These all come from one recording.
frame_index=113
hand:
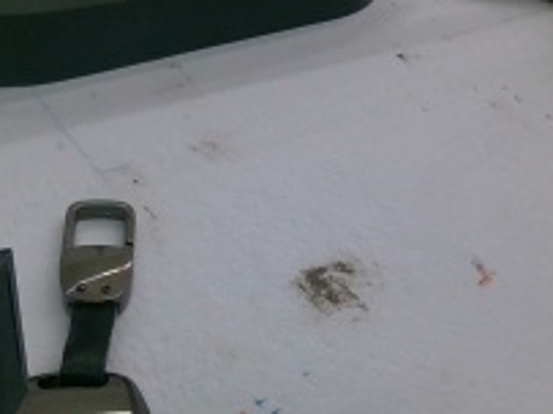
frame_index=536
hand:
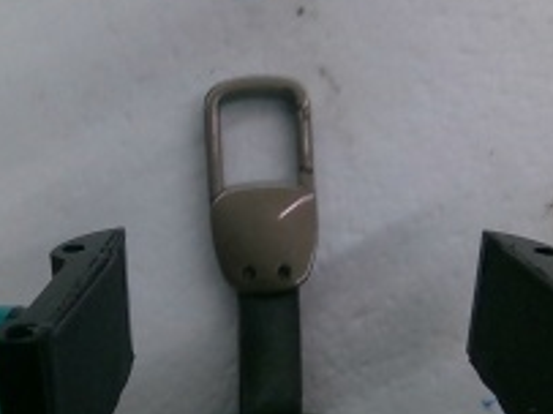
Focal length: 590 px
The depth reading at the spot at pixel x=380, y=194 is 0.127 m.
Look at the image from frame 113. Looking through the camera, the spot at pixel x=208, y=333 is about 0.169 m away.
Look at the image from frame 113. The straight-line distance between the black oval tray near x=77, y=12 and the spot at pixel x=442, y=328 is 0.174 m.
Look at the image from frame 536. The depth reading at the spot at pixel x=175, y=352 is 0.122 m.
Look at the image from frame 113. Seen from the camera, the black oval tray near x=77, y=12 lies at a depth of 0.225 m.
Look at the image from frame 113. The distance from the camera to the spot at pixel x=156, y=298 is 0.175 m.
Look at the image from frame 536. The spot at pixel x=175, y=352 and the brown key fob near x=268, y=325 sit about 0.023 m from each other.
